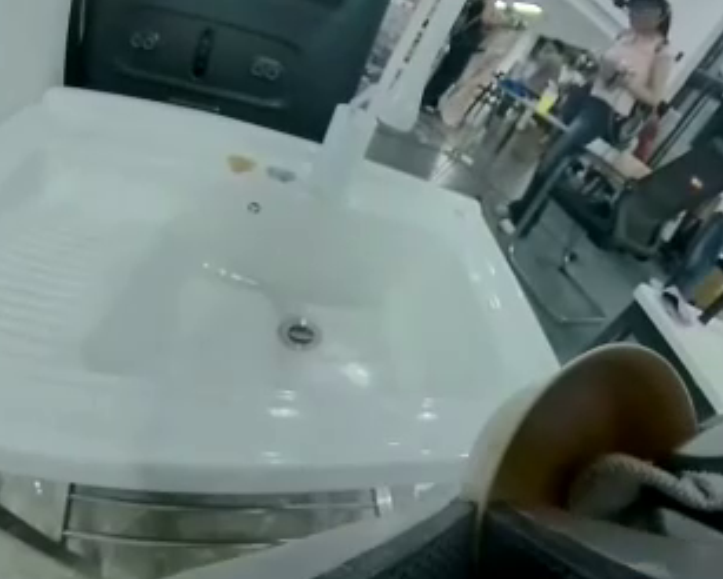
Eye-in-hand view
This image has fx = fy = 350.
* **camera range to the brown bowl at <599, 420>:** 11.1 cm.
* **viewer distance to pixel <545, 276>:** 173.6 cm.
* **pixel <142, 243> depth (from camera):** 40.1 cm.
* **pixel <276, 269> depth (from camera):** 53.7 cm.
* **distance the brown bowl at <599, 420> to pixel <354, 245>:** 45.5 cm.
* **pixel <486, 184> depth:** 244.1 cm.
